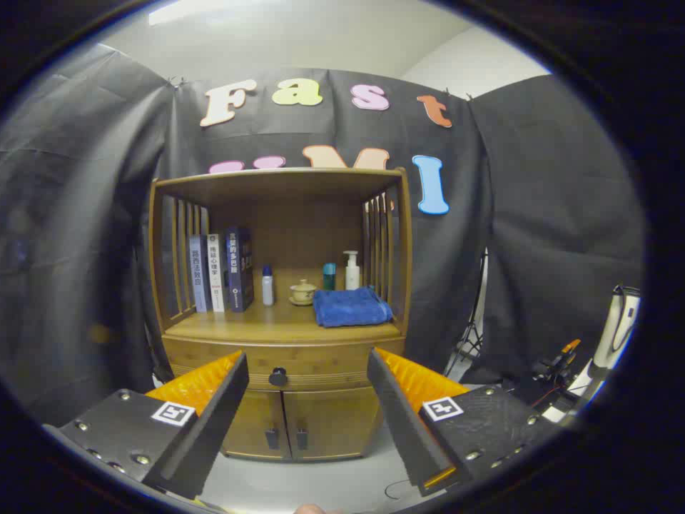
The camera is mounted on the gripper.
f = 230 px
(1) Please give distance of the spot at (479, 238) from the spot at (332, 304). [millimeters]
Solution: ~1025 millimeters
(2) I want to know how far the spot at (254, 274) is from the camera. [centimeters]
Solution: 81.2 centimeters from the camera.
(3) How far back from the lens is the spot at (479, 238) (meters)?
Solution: Maybe 1.150 meters.
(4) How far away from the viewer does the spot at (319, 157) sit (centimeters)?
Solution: The spot at (319, 157) sits about 92.3 centimeters away.
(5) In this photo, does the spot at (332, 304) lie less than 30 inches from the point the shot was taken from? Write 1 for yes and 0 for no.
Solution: 1
